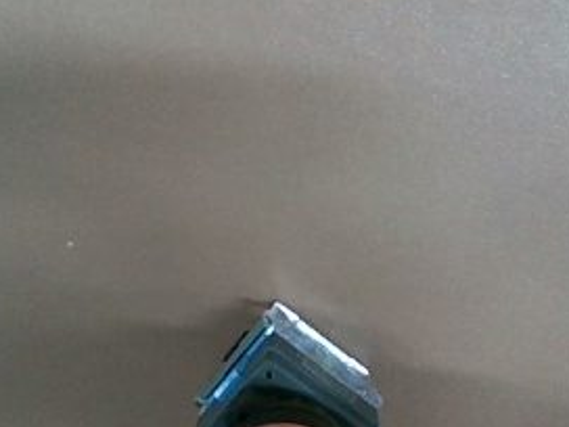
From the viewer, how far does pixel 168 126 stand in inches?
7.92

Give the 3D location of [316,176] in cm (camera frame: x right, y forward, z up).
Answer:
(0.8, 20.2, 0.9)

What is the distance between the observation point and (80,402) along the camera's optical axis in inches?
8.49

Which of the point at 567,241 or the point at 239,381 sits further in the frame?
the point at 567,241

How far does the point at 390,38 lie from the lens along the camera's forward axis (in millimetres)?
196

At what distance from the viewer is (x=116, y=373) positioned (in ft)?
0.701

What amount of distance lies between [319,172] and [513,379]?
7.5 cm

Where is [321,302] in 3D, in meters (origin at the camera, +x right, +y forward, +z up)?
(0.010, 0.209, -0.023)

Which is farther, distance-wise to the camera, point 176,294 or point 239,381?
point 176,294

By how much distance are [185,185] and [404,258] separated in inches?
2.30

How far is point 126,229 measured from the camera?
0.206m

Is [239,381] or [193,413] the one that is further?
[193,413]

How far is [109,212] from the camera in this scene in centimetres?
20.6

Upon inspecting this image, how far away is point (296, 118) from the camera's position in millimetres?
200

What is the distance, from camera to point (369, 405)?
0.648 ft

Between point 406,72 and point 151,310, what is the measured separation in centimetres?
8.8

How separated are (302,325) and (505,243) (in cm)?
5.6

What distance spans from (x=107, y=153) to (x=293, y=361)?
6.9 centimetres

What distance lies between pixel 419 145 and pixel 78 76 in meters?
0.085

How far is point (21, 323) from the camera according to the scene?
0.695ft

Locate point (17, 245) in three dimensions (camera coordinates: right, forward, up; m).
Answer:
(-0.067, 0.208, -0.008)
